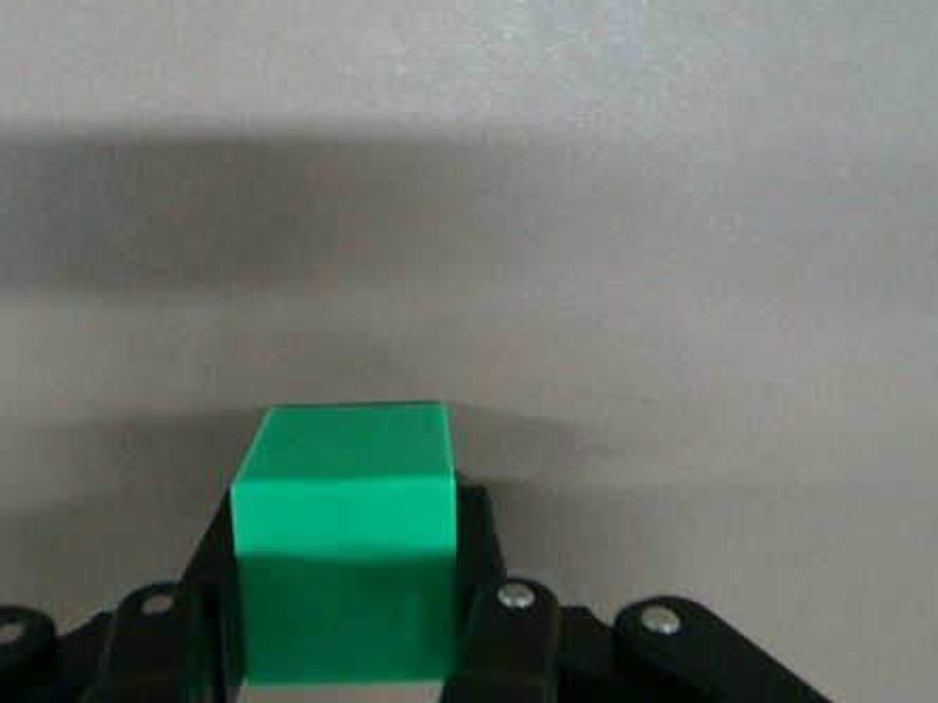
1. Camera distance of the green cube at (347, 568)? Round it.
Roughly 5 in.
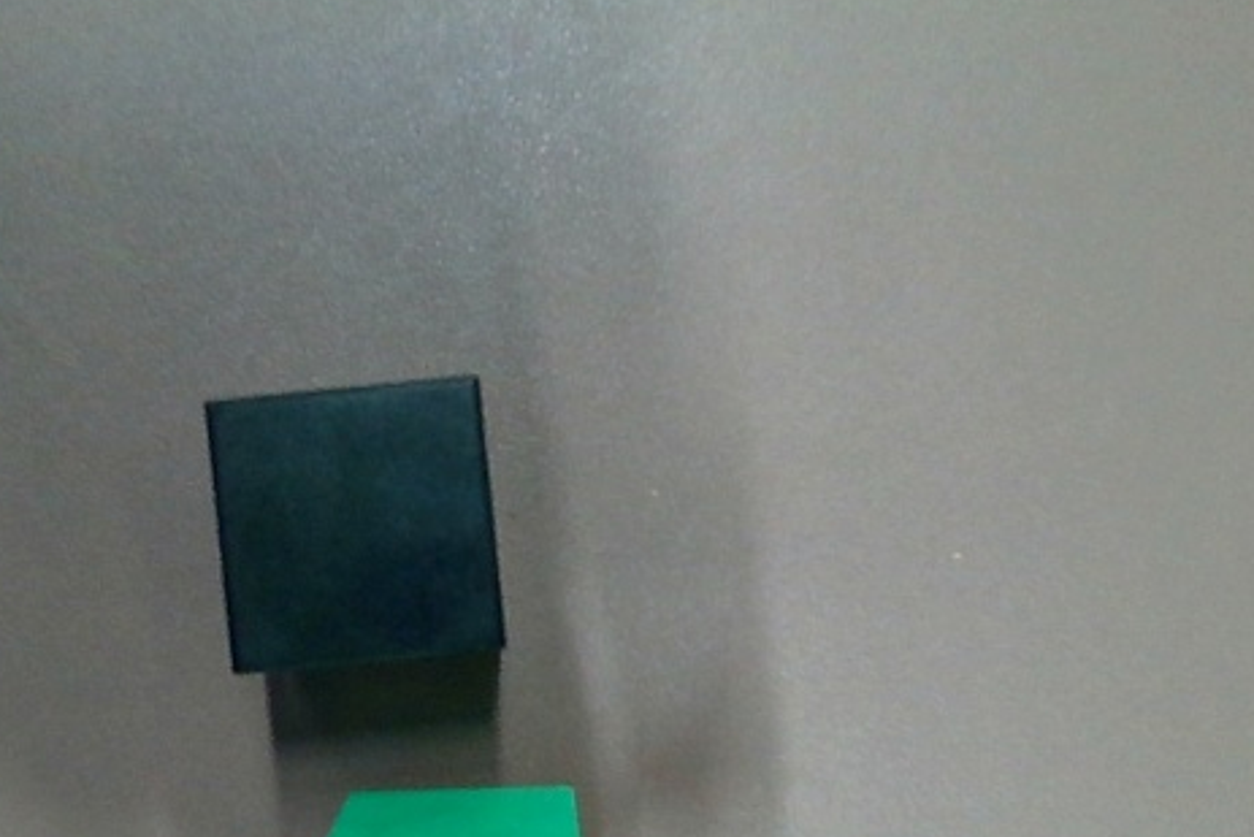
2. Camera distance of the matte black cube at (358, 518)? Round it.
Roughly 5 in.
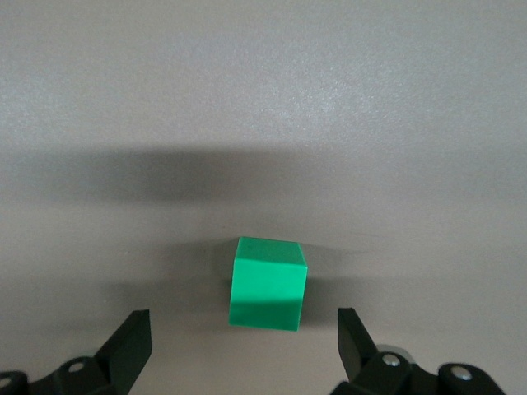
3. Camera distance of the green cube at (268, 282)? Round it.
Roughly 6 in.
